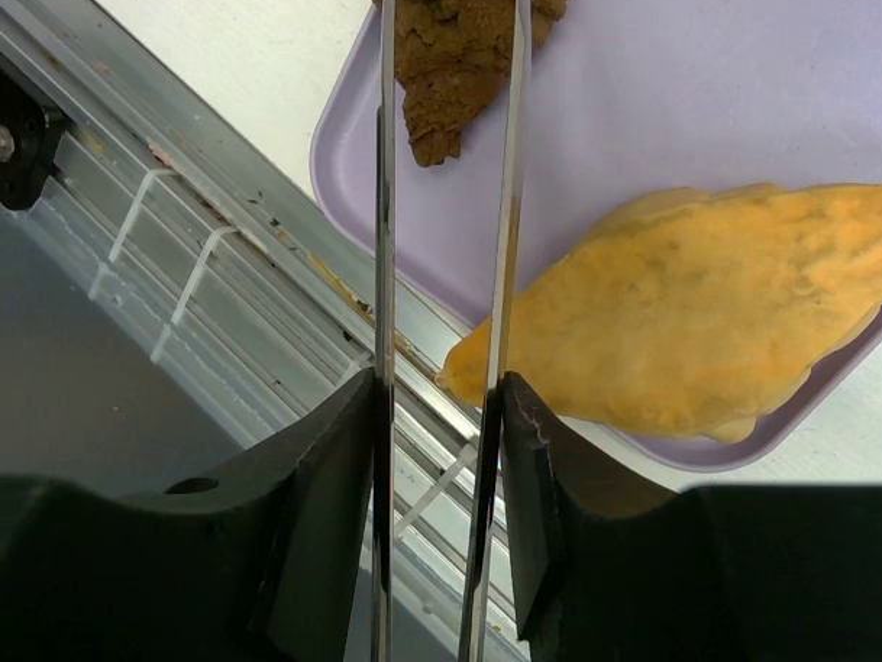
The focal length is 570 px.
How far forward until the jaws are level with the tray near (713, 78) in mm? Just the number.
109
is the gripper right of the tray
no
